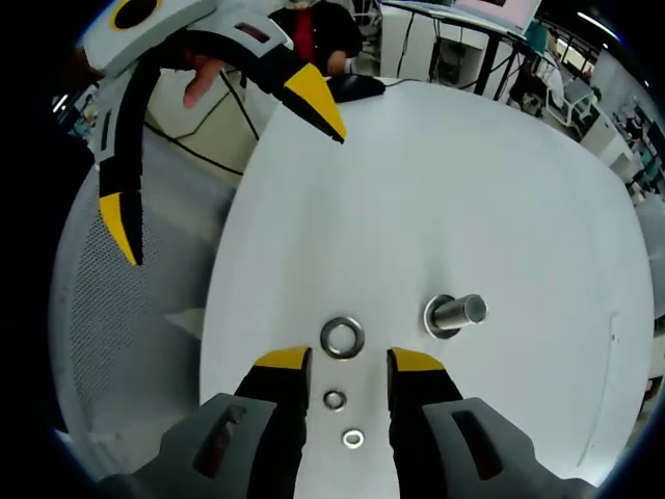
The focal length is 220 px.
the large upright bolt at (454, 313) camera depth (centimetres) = 11.3
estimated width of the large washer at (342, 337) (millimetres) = 34
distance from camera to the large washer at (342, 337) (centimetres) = 16.3
